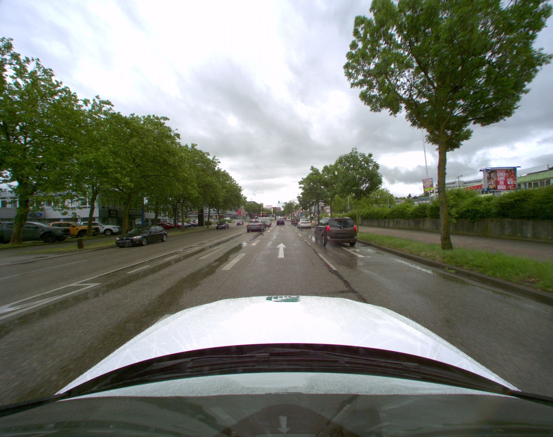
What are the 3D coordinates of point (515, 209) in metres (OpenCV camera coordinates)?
(11.32, -0.38, 9.94)

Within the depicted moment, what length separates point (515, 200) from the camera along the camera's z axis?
32.6 ft

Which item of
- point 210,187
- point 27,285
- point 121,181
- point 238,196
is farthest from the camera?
point 238,196

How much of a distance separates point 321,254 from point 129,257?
8.63 meters

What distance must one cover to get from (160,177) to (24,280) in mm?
13696

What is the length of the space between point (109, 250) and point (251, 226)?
1412cm

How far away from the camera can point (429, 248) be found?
7.69m

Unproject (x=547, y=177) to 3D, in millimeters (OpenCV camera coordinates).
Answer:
(56951, -8419, 44097)

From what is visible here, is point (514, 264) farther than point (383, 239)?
No

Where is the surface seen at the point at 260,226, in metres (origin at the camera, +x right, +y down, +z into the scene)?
(-2.40, 1.17, 25.39)

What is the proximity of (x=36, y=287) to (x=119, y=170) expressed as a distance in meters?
12.3

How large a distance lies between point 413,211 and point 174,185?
2360 centimetres

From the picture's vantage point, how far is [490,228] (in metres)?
11.4

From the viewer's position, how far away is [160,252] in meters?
10.8

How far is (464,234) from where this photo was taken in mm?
12415

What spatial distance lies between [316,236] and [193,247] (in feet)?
25.6

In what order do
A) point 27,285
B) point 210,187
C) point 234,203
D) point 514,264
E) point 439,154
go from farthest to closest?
point 234,203, point 210,187, point 439,154, point 27,285, point 514,264

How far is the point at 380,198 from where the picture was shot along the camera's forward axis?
72058mm

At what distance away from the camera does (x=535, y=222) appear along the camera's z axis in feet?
30.9

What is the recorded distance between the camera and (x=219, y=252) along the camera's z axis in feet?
31.8

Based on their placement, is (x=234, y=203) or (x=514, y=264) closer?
(x=514, y=264)

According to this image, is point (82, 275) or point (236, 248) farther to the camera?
point (236, 248)

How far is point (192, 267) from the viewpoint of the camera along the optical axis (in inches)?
267
